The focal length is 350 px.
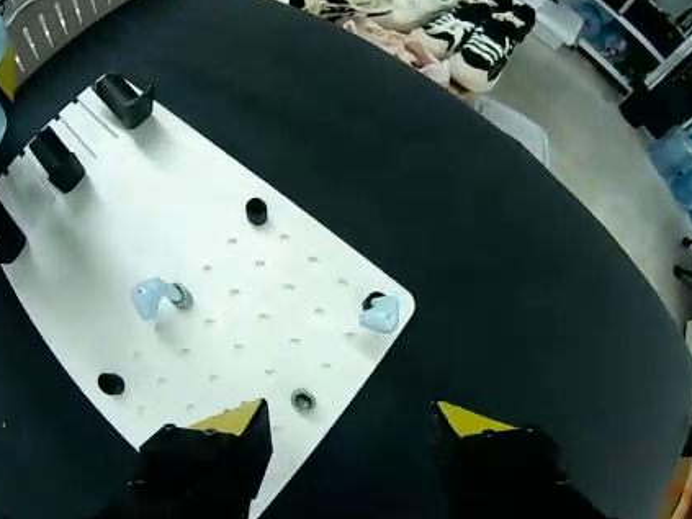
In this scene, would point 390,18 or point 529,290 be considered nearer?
point 529,290

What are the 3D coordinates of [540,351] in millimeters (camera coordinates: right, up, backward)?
(130, -60, -199)

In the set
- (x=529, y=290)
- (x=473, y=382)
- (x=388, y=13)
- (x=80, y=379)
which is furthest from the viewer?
(x=388, y=13)

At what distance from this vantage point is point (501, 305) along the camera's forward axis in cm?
20.4

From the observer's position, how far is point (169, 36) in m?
0.239

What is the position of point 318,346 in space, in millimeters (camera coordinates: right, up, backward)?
(-14, -44, -169)

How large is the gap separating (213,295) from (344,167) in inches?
4.45

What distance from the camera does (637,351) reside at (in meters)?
0.217

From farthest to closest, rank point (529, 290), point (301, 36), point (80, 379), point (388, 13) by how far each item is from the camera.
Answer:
point (388, 13) → point (301, 36) → point (529, 290) → point (80, 379)

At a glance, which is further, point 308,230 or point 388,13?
point 388,13

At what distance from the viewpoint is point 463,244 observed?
21.4 centimetres

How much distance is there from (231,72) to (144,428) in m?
0.249

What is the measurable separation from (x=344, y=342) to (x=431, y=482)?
3.78 inches

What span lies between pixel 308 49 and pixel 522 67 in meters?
2.029

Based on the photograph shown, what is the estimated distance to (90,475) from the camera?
127mm

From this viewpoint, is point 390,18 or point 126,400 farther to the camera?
point 390,18

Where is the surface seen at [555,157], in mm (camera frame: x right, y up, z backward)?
(1014, 506, -1408)

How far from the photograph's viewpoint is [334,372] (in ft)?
0.546

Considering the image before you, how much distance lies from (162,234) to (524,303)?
8.98 inches

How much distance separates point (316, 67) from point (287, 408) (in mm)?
244

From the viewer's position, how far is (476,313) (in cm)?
19.9

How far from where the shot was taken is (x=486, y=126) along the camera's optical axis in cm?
25.8

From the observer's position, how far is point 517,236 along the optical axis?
225 mm
